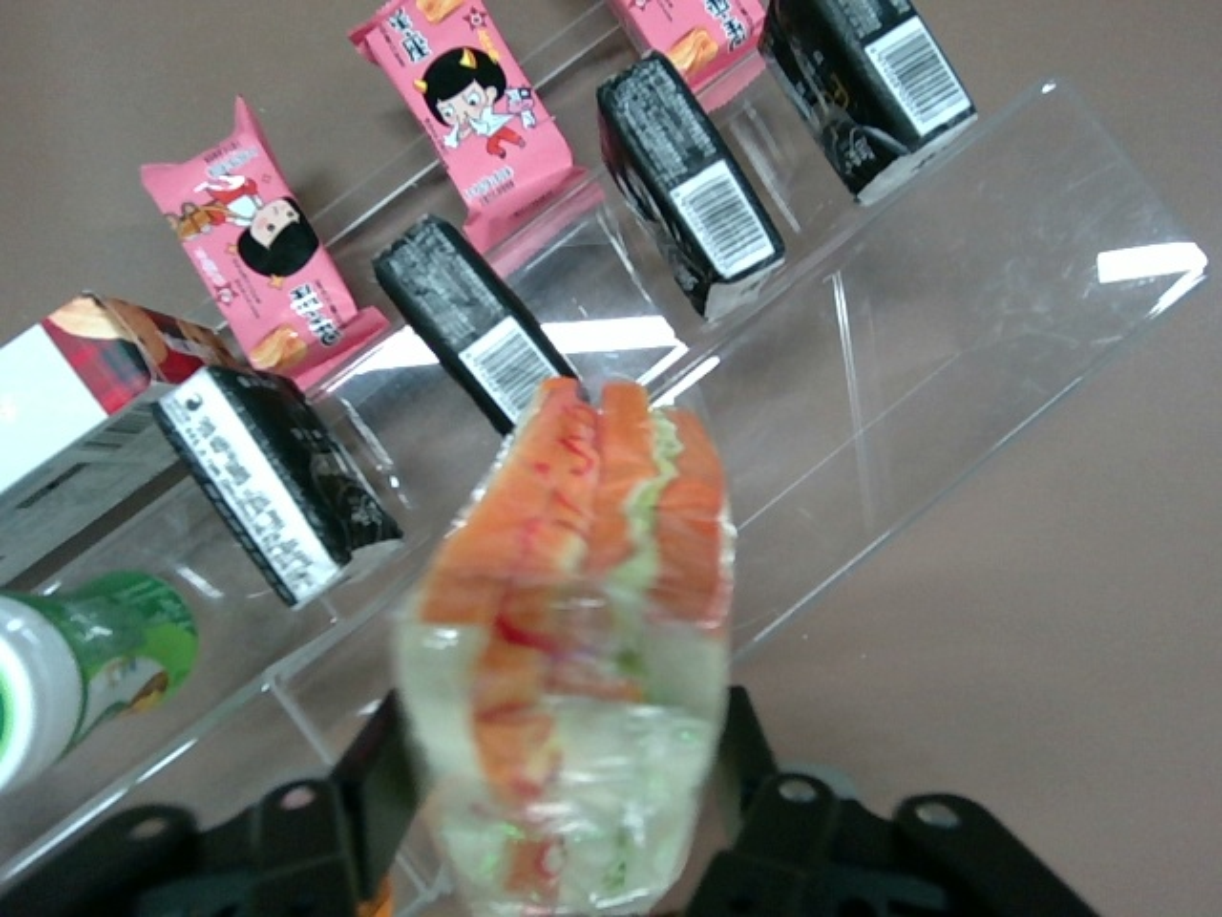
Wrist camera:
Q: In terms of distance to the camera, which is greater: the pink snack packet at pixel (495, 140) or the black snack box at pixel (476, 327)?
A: the pink snack packet
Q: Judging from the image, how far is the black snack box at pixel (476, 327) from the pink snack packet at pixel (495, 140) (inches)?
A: 4.7 in
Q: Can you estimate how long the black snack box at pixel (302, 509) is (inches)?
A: 2.8 in
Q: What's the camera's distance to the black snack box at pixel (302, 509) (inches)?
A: 8.4 in
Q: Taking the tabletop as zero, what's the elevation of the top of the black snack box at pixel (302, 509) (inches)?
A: 5.7 in
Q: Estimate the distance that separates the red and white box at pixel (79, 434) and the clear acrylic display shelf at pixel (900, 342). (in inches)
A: 13.5 in
